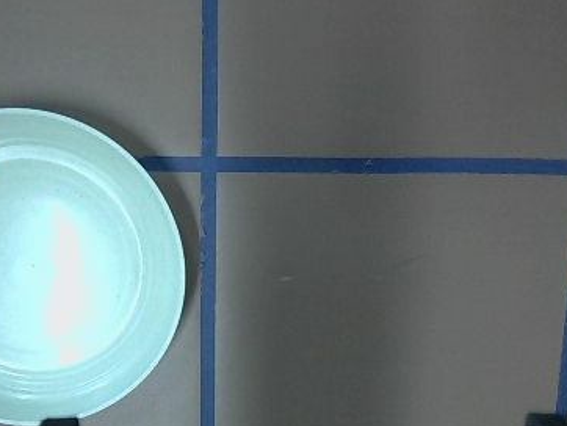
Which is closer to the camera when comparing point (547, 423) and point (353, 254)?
point (547, 423)

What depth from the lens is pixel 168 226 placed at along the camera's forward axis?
1.450ft

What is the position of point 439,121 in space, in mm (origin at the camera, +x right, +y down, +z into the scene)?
(96, -56, 462)

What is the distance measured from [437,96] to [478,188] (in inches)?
2.50

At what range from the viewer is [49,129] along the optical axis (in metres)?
0.44

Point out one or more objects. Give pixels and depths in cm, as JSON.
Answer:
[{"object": "plate", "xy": [24, 265], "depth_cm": 45.6}]

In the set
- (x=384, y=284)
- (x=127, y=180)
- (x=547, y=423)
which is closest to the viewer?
(x=547, y=423)

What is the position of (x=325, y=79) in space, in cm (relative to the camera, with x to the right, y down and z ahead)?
(2.5, -8.2, 45.5)

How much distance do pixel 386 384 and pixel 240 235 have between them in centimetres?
13.9

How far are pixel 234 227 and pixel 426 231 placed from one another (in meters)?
0.12

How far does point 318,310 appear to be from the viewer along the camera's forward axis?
47.4 cm

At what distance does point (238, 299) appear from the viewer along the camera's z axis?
47.0 centimetres

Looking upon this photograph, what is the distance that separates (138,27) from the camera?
1.461 ft

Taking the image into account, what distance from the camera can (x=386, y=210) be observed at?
1.534 feet

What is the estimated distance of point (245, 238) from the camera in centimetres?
46.5

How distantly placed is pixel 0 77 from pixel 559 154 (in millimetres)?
348

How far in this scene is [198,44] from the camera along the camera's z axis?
0.45m

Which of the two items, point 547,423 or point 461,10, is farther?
point 461,10
